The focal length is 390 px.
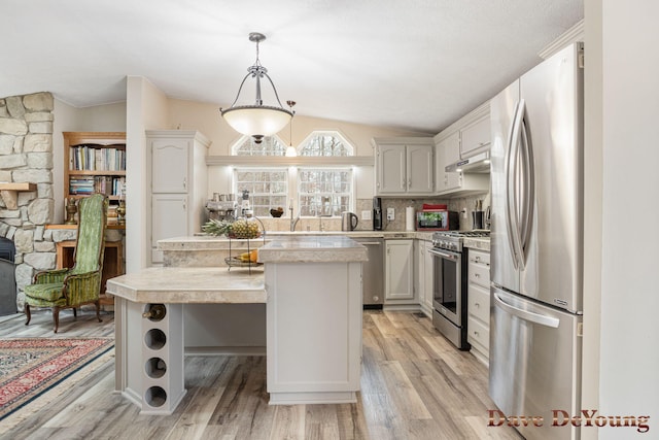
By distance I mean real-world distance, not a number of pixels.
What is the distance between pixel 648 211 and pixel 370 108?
12.3 ft

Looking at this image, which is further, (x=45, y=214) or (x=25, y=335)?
(x=45, y=214)

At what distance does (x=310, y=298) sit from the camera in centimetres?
225

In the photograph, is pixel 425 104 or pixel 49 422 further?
pixel 425 104

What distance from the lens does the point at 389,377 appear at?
2717mm

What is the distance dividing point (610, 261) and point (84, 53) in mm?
4588

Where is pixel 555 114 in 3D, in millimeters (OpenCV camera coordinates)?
(997, -463, 1704)

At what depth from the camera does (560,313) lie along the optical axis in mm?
1676

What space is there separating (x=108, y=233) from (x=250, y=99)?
2472 millimetres

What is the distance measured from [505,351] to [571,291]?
0.64 m

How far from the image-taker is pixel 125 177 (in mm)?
5070

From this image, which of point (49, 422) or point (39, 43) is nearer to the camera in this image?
point (49, 422)

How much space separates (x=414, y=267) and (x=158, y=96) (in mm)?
3955

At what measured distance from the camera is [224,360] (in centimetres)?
303

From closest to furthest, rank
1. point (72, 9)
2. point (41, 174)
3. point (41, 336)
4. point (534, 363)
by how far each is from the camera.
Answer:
point (534, 363) < point (72, 9) < point (41, 336) < point (41, 174)

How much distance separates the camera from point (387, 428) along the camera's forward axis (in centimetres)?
205

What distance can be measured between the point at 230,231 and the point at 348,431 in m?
1.41

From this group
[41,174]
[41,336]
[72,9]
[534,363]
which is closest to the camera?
[534,363]

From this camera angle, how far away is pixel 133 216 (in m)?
4.54

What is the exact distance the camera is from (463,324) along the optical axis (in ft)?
10.9

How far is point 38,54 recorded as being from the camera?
3.79 m

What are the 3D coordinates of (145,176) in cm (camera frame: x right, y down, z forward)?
(-221, -52, 463)

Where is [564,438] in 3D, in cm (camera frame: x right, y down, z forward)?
(100, 93, 165)
